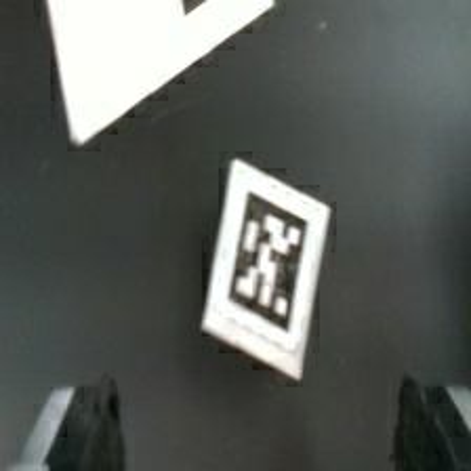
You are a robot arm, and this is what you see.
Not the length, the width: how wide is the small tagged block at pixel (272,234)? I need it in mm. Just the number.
31
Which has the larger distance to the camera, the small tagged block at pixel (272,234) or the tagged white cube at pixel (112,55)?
tagged white cube
